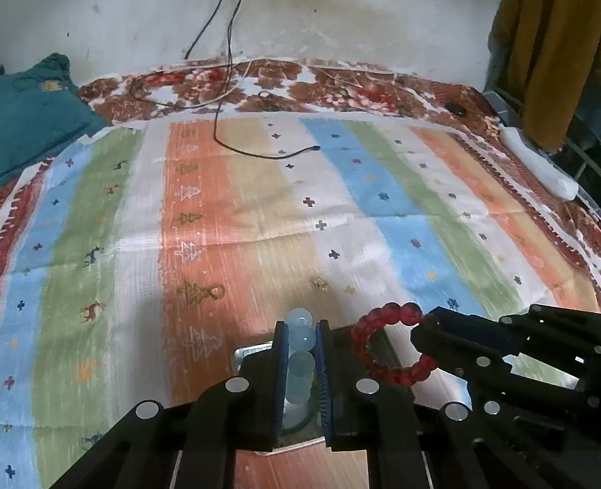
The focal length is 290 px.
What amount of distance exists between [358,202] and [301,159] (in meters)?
0.152

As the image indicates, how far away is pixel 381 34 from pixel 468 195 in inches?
29.65

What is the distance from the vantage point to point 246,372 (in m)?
0.085

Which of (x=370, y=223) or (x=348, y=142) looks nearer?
(x=370, y=223)

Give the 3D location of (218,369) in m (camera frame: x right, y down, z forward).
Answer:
(-0.082, 0.123, 0.263)

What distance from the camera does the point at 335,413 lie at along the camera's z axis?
66 millimetres

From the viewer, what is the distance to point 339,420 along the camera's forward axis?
64mm

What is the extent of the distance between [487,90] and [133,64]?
153.8cm

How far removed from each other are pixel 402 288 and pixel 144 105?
785 millimetres

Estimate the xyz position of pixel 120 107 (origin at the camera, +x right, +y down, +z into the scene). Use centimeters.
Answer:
(-50.6, -39.3, 63.9)

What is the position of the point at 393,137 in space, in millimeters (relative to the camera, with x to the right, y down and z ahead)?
(248, -291, 718)

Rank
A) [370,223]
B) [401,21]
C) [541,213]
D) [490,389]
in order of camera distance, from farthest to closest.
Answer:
[401,21], [541,213], [370,223], [490,389]

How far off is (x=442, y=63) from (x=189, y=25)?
1.025 m

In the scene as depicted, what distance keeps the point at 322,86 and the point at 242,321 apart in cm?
81.2

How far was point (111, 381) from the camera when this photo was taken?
228 millimetres

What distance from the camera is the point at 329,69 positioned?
2.935ft

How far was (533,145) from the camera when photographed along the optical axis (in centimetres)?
82.3

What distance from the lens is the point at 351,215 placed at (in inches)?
17.74

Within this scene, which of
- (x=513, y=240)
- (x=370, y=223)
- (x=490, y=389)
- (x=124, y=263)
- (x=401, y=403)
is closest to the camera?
(x=401, y=403)

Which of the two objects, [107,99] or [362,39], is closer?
[107,99]

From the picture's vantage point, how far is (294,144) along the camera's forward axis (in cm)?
59.0

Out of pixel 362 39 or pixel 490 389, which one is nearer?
pixel 490 389

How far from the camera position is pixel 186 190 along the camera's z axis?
448mm
